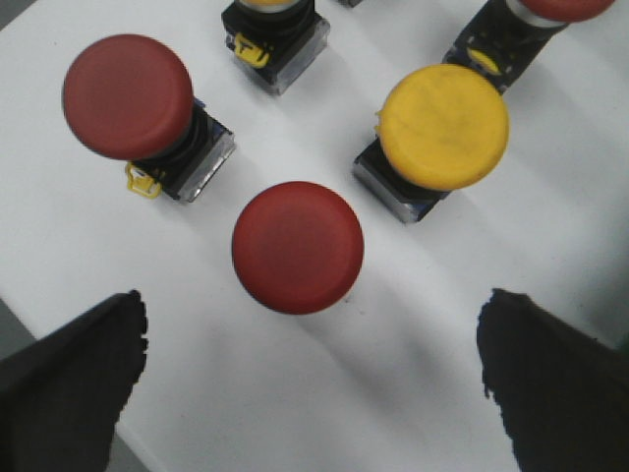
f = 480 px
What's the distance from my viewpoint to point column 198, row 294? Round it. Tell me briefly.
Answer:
The estimated depth of point column 198, row 294 from the camera is 21 centimeters.
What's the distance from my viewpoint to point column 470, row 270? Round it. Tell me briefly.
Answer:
The estimated depth of point column 470, row 270 from the camera is 21 centimeters.
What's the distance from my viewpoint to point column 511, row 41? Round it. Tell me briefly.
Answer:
The estimated depth of point column 511, row 41 from the camera is 18 centimeters.
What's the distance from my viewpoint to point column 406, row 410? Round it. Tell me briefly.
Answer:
The estimated depth of point column 406, row 410 from the camera is 20 centimeters.
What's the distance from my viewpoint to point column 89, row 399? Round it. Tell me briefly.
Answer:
The estimated depth of point column 89, row 399 from the camera is 9 centimeters.
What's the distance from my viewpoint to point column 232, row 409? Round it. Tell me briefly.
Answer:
The estimated depth of point column 232, row 409 from the camera is 20 centimeters.
